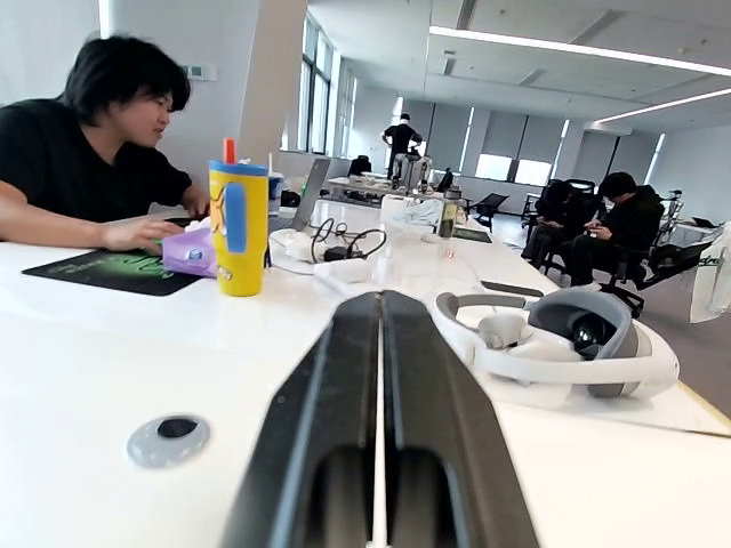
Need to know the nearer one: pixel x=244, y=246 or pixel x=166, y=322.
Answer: It looks like pixel x=166, y=322 is nearer.
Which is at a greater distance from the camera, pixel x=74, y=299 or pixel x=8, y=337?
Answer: It would be pixel x=74, y=299.
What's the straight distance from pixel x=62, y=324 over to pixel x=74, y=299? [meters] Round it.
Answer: I'd say 0.08 m.
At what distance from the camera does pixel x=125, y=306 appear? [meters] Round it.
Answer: Approximately 0.48 m.
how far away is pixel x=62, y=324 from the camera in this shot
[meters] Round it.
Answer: Approximately 0.42 m.
